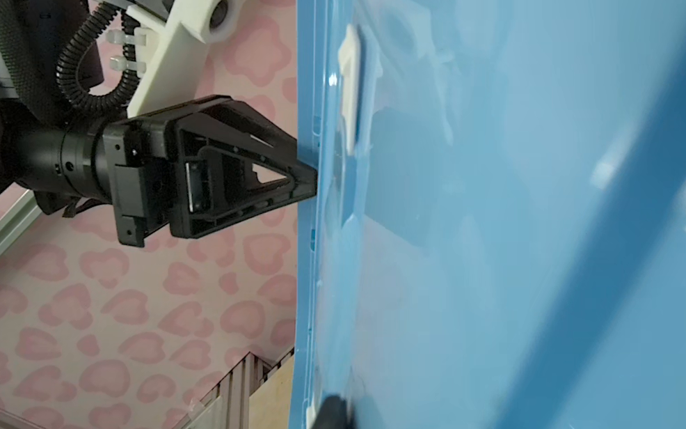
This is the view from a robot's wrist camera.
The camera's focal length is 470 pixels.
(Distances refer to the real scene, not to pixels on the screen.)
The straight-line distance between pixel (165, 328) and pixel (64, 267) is 16.9 cm.
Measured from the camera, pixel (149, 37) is 26.3 cm away.
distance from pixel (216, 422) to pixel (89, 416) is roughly 22.1 cm
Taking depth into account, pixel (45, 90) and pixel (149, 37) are 7.4 cm apart.
